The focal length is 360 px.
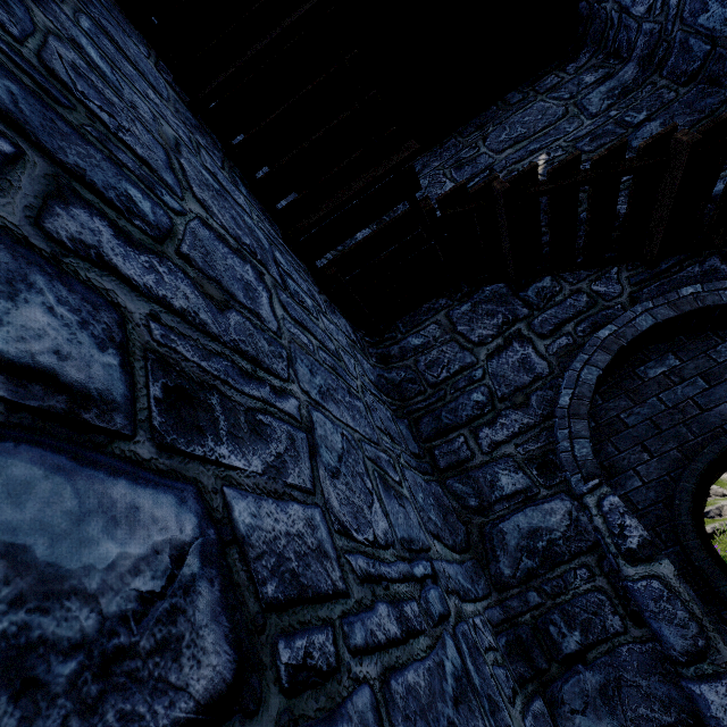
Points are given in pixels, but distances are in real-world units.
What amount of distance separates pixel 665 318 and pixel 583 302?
0.84 meters

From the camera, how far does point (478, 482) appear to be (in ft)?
13.7

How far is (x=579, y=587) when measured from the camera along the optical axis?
3402mm

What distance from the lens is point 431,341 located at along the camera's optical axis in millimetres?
5273

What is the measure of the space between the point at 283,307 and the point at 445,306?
3246 mm

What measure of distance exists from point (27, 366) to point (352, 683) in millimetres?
1337

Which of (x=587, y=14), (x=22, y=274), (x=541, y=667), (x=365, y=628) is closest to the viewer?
(x=22, y=274)

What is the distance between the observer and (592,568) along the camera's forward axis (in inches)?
135

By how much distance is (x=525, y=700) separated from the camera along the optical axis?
2.89 metres

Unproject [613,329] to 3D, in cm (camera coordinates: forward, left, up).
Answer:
(418, -288, 39)

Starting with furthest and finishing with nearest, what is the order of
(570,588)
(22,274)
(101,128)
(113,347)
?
(570,588) > (101,128) > (113,347) > (22,274)

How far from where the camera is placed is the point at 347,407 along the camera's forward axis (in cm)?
287

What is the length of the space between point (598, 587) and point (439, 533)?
5.12ft

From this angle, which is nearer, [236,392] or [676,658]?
[236,392]

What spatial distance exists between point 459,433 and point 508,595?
1.72 meters

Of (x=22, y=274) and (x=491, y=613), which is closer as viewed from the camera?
(x=22, y=274)

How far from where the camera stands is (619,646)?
3125 mm

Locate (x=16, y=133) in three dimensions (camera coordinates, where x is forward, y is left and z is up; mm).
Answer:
(1193, 1139, 755)

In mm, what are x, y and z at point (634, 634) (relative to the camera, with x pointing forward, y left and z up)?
(3119, -2325, -2325)

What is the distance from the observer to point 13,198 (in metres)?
1.04

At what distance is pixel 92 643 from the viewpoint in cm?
65

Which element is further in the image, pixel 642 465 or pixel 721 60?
pixel 721 60

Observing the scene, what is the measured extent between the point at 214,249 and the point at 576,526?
13.3 feet
